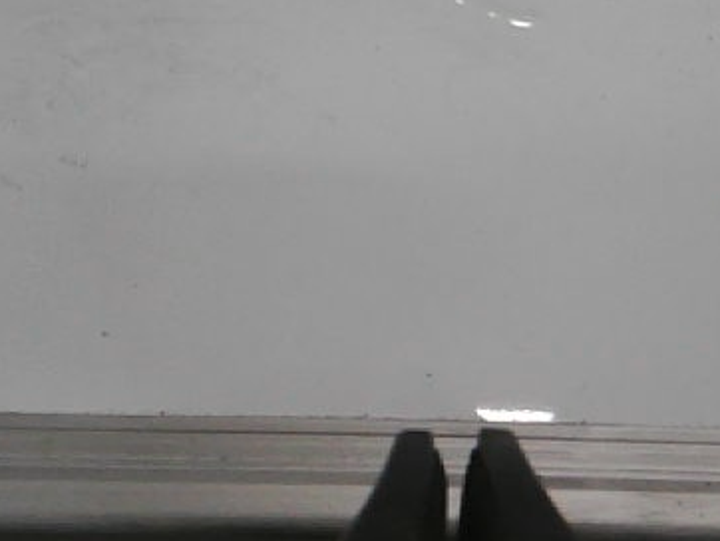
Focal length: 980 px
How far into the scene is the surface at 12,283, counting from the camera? 18.4 cm
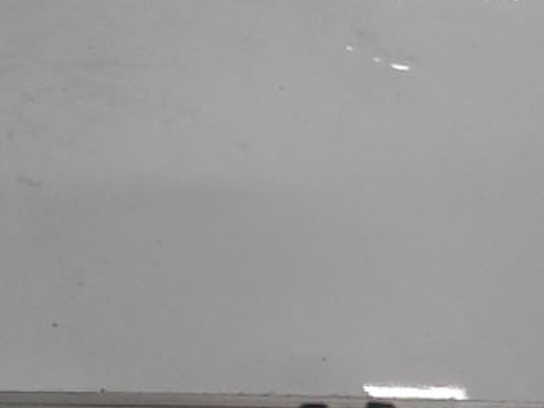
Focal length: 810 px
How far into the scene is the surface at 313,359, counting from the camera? 17.3 cm
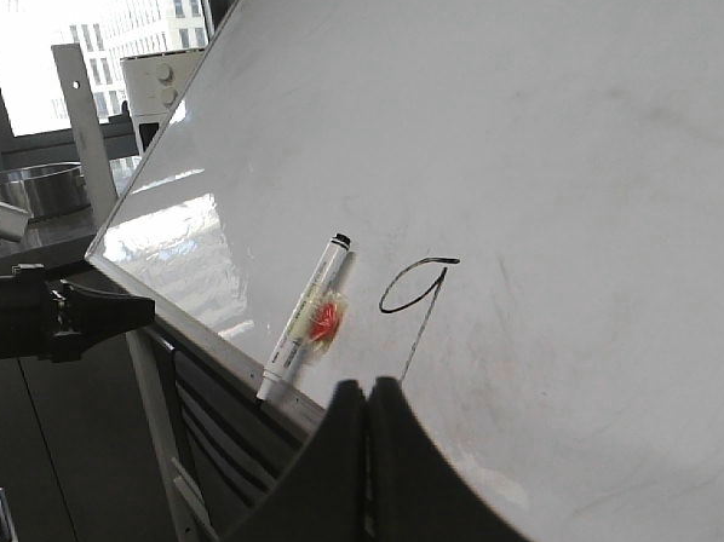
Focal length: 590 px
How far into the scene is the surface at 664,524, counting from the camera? 24.3 cm
